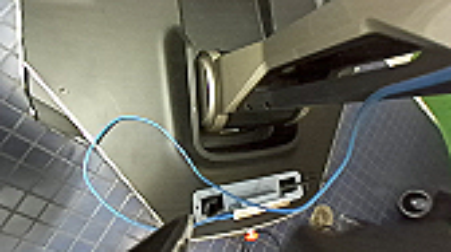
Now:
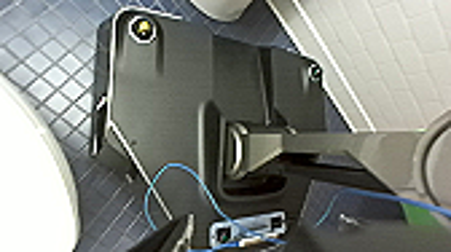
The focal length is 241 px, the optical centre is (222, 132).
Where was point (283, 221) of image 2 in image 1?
[298, 183]
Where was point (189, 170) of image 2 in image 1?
[149, 122]
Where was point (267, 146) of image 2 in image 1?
[245, 65]
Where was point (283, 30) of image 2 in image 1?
out of view
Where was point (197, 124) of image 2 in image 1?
[157, 62]
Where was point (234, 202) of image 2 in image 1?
[222, 162]
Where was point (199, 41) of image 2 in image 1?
out of view
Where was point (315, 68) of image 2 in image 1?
out of view
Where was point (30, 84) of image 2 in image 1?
out of view
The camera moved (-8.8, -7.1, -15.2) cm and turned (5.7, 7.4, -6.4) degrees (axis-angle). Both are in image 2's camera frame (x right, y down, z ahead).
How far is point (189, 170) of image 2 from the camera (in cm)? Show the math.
Match in image 1: (149, 122)
Lens distortion: small
With the camera's turn undone = (149, 122) rotated by (-5.7, -7.4, 6.4) degrees = (114, 136)
Disparity in x = 114 - 189 = -75 px
Pixels from centre = 114 - 222 = -108 px
Depth = (focal length * move right - pixels from centre * move ahead) / disparity = (241 * (-8.8) - (-108) * (-15.2)) / (-75) = (-2120.8 - 1641.6) / (-75) = -3762.4 / (-75) = 50.2 cm
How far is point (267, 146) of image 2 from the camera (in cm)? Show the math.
Match in image 1: (245, 65)
Lens distortion: small
With the camera's turn undone = (245, 65) rotated by (-5.7, -7.4, 6.4) degrees = (219, 92)
Disparity in y = 92 - 146 = -54 px
Pixels from centre = 92 - 132 = -40 px
Depth = (focal length * move down - pixels from centre * move ahead) / disparity = (241 * (-7.1) - (-40) * (-15.2)) / (-54) = (-1711.1 - 608) / (-54) = -2319.1 / (-54) = 42.9 cm
